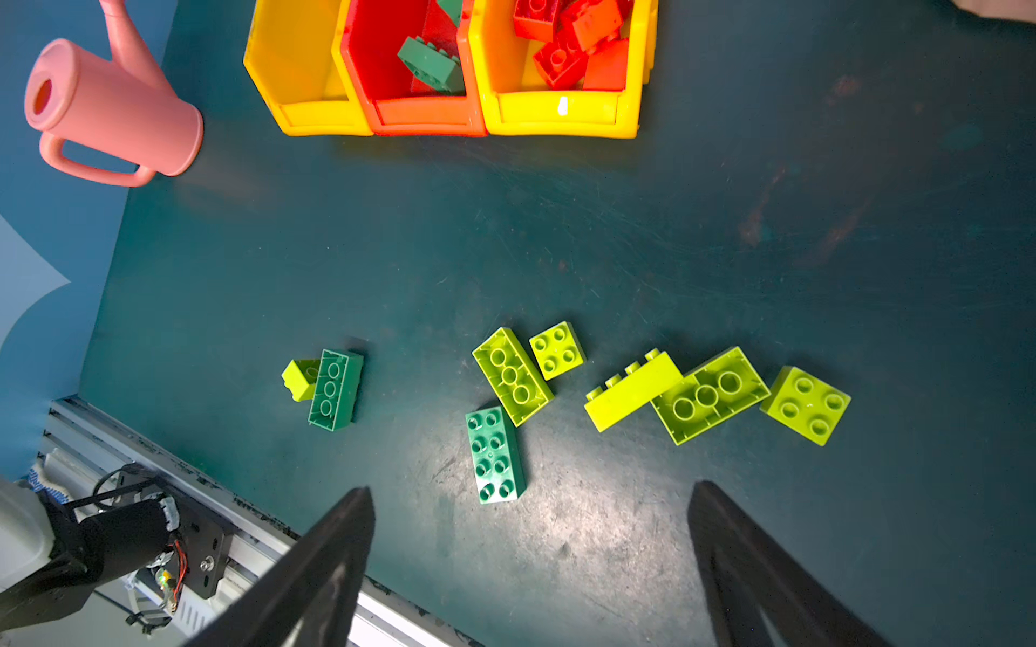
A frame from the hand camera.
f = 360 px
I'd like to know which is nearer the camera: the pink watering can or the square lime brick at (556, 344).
the square lime brick
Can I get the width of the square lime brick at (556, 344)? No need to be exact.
3 centimetres
